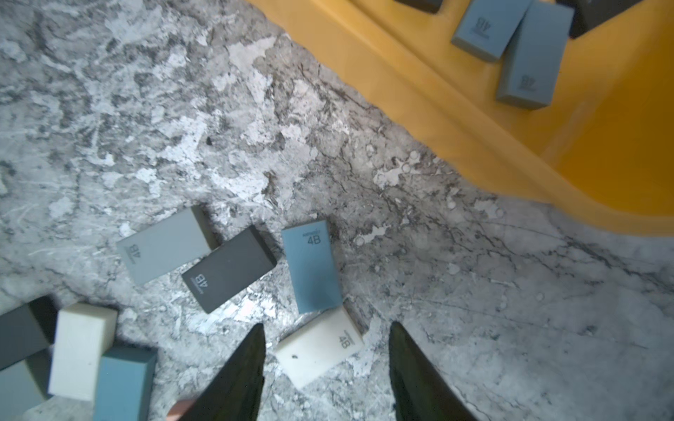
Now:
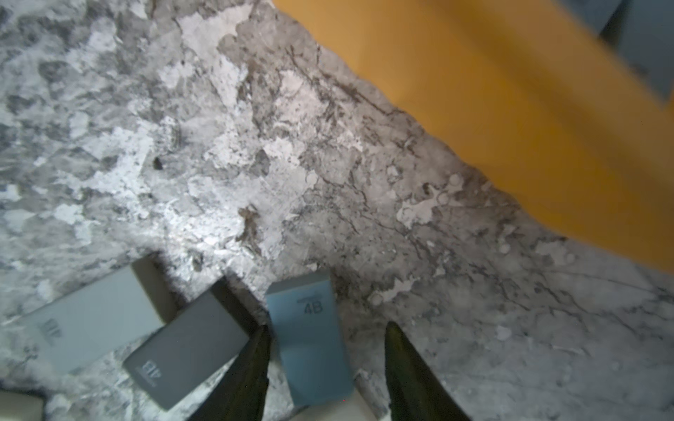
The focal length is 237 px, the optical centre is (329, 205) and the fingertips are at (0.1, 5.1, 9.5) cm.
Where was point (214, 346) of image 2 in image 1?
[247, 267]
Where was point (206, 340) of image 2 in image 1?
[240, 262]
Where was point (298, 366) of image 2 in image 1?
[303, 285]
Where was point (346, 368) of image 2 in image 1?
[338, 289]
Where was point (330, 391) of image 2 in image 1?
[326, 301]
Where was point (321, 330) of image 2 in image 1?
[319, 257]
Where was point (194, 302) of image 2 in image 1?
[229, 240]
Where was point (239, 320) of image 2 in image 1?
[264, 249]
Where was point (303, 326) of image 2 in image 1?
[307, 255]
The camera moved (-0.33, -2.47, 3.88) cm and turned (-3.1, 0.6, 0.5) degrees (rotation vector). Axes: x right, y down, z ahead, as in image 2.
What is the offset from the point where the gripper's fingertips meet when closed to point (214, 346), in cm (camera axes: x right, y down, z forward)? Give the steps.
Match in image 1: (247, 267)
Lens distortion: small
Corrected for the turn = (247, 267) rotated by (3.1, -0.6, -0.5) degrees = (246, 254)
Disparity in y = 254 - 346 = -92 px
Pixels from centre = 254 - 205 = 49 px
Depth = (focal length * move down - pixels from centre * move ahead) / disparity = (237 * (-2.47) - 49 * 3.88) / (-92) = (-585.39 - 190.12) / (-92) = -775.51 / (-92) = 8.4 cm
Right of the camera ~ -4.1 cm
Down from the camera ~ 4.7 cm
Offset = (right, down, depth) - fingertips = (-4.1, 4.7, 8.4) - (0.1, 5.1, 9.5) = (-4.2, -0.4, -1.1) cm
Between the fingers? maybe
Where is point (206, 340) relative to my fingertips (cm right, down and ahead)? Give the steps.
Match in image 1: (240, 262)
Lens distortion: small
Corrected for the turn = (240, 262) rotated by (3.1, -0.6, -0.5) degrees = (239, 250)
Disparity in y = 250 - 340 = -90 px
Pixels from centre = 250 - 205 = 45 px
Depth = (focal length * move down - pixels from centre * move ahead) / disparity = (237 * (-2.47) - 45 * 3.88) / (-90) = (-585.39 - 174.6) / (-90) = -759.99 / (-90) = 8.4 cm
Right of the camera ~ -4.4 cm
Down from the camera ~ 4.5 cm
Offset = (right, down, depth) - fingertips = (-4.4, 4.5, 8.4) - (0.1, 5.1, 9.5) = (-4.5, -0.6, -1.1) cm
Between the fingers? maybe
